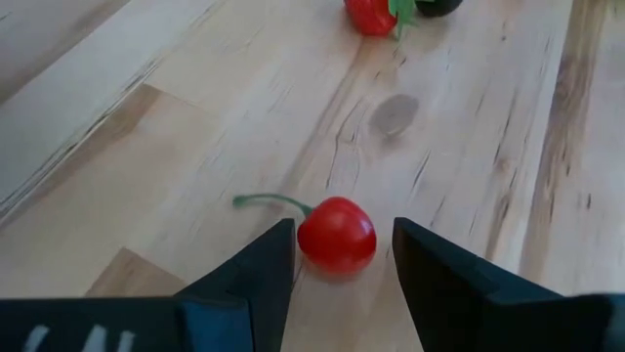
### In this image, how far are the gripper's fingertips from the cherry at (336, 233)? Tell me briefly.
1.1 cm away.

